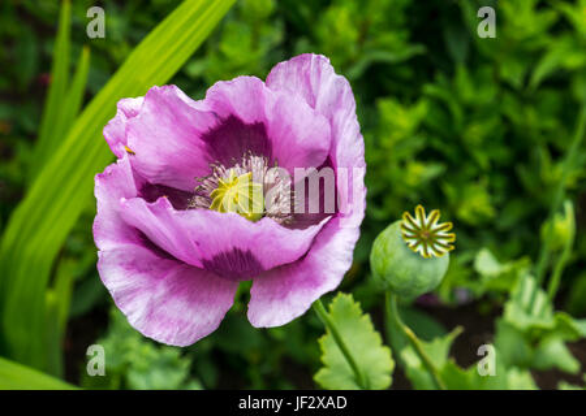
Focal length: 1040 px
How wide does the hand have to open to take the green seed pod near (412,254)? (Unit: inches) Approximately 1.0 inches.
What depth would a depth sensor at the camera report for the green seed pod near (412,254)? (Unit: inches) I'd estimate 14.2 inches.
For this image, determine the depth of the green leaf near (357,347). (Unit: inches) I'd estimate 17.4 inches.
